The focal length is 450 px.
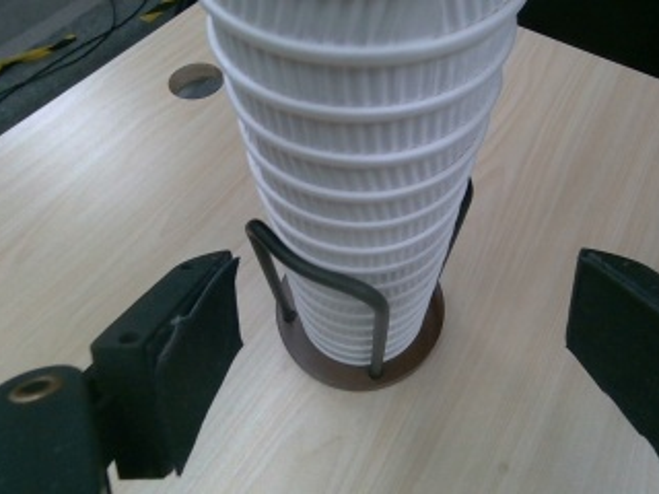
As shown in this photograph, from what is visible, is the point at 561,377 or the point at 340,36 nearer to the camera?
the point at 340,36

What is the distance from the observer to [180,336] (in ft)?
0.249

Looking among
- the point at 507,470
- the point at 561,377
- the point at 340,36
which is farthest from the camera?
the point at 561,377

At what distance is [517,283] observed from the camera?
30.2 centimetres

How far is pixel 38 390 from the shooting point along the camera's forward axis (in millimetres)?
66

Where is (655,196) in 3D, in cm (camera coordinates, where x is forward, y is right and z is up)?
(33.5, 26.0, 4.0)

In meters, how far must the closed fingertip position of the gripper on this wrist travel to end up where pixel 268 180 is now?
0.052

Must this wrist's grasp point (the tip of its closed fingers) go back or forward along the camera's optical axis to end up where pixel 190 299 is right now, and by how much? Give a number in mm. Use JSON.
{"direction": "back", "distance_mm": 30}

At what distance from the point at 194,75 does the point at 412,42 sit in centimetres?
39.7

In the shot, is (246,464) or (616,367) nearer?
(616,367)

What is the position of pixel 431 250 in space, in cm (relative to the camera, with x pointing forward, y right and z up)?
(16.5, 3.8, -0.1)

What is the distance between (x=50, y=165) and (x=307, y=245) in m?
0.307

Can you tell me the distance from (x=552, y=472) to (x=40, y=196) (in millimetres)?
398

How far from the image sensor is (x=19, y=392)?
0.217 feet

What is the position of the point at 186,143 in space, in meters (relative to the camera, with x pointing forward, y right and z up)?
(0.378, -0.118, 0.086)

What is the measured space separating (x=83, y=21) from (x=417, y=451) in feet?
5.914

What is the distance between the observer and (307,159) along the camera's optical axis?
4.49 inches

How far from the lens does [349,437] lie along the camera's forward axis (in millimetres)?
257

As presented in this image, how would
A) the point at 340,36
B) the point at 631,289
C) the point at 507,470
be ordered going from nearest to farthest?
the point at 631,289, the point at 340,36, the point at 507,470

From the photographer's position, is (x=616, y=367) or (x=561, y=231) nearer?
(x=616, y=367)

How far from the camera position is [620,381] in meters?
0.067

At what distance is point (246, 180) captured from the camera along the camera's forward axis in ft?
1.170

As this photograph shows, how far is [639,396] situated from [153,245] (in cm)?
31.6

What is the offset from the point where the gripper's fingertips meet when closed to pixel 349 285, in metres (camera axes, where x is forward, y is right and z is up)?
(0.051, -0.010, -0.006)

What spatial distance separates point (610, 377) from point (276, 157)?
9.2 cm

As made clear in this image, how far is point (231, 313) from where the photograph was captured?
9.8 centimetres

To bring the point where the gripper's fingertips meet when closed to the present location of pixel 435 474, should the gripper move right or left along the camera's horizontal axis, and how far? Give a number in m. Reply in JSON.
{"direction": "right", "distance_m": 0.042}
